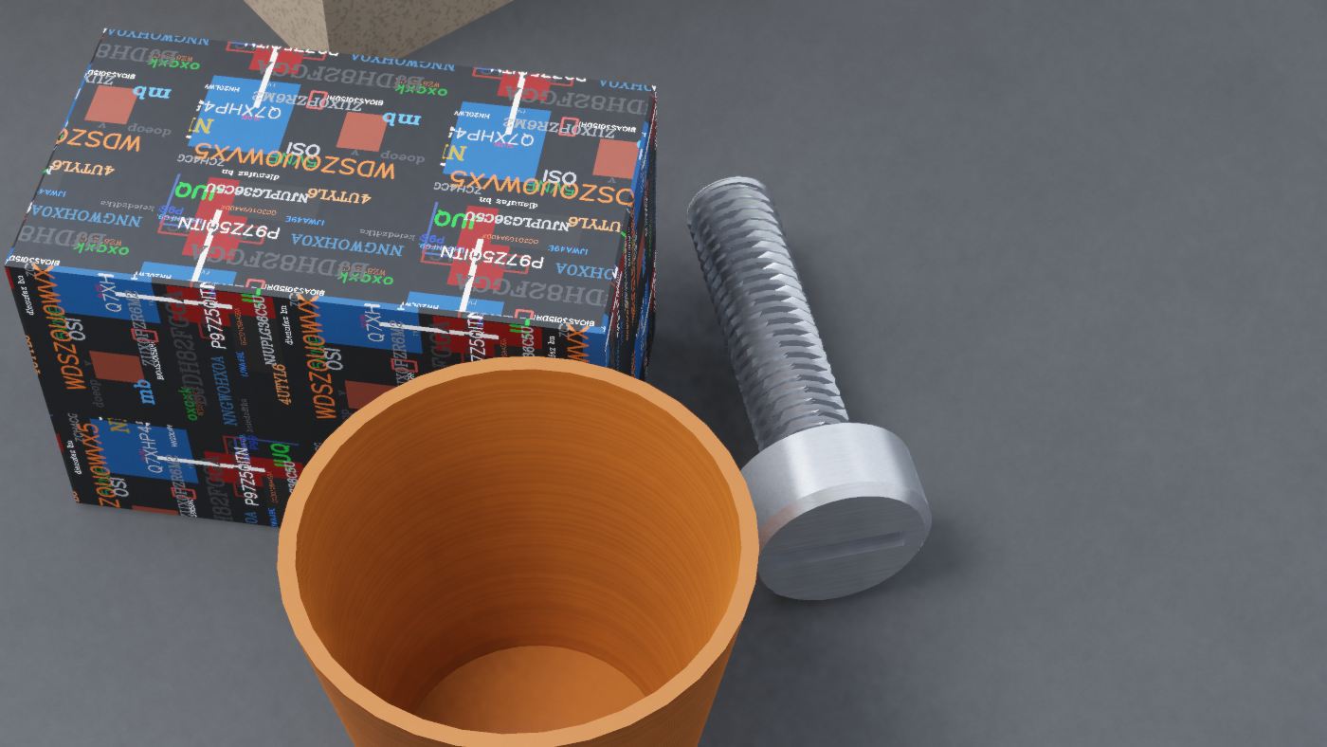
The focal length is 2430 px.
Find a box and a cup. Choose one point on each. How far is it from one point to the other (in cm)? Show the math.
Box: pixel (314, 253), depth ≈ 45.0 cm
Cup: pixel (519, 561), depth ≈ 46.5 cm
Offset in the image plane ≈ 6.9 cm
Depth offset = 46.5 - 45.0 = 1.5 cm
Straight-line distance = sqrt(offset in the image plane^2 + depth offset^2) = sqrt(6.9^2 + 1.5^2) = 7.1 cm
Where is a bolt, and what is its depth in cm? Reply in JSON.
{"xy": [810, 458], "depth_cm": 46.9}
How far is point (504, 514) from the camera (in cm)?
45.6
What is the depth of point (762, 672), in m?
0.48
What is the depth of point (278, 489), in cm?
49.2
